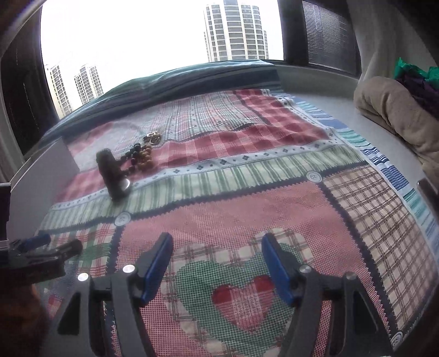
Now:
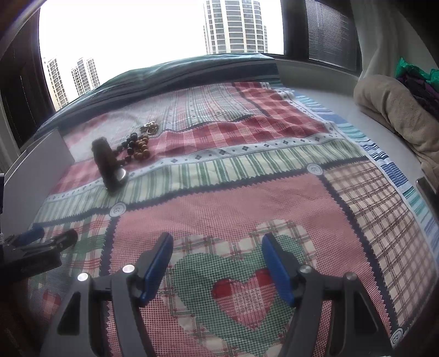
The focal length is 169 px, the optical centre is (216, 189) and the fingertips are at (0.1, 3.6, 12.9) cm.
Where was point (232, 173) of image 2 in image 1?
[233, 183]
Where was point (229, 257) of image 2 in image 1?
[228, 265]
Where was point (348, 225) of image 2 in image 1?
[346, 231]
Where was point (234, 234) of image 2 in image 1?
[234, 242]
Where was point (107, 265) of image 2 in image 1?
[112, 272]
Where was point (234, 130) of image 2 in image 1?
[235, 139]
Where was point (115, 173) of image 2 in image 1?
[119, 184]
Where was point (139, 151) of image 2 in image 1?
[142, 161]
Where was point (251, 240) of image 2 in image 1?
[250, 248]
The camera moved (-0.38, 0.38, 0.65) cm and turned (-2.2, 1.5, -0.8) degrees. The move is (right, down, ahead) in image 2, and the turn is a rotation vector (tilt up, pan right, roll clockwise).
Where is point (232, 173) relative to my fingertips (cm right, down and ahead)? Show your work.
Same point in image 1: (233, 183)
Lens distortion: small
With the camera's turn undone = (233, 183) rotated by (2.2, -1.5, 0.8) degrees = (229, 177)
Parallax in y = 177 - 173 = 4 px, too small to triangulate
Estimated depth ~ 19.5 cm
Right of the camera = (x - centre x) * depth / focal length = (232 - 216) * 19.5 / 169 = 1.8 cm
Down from the camera = (y - centre y) * depth / focal length = (173 - 189) * 19.5 / 169 = -1.8 cm
From the fingertips = (right, down, depth) - fingertips = (1.8, -1.8, 19.5) - (0.1, 3.6, 12.9) = (1.7, -5.4, 6.6) cm
If I closed now, would that point be between the fingertips? no
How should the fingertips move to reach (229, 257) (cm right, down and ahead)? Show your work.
Same point in image 1: (228, 265)
Lens distortion: small
With the camera's turn undone = (228, 265) rotated by (2.2, -1.5, 0.8) degrees = (222, 257)
Parallax in x = 222 - 229 = -7 px, too small to triangulate
Estimated depth ~ 12.3 cm
Right of the camera ~ 1.0 cm
Down from the camera ~ 5.2 cm
From the fingertips = (right, down, depth) - fingertips = (1.0, 5.2, 12.3) - (0.1, 3.6, 12.9) = (0.9, 1.6, -0.6) cm
If I closed now, would that point be between the fingertips? maybe
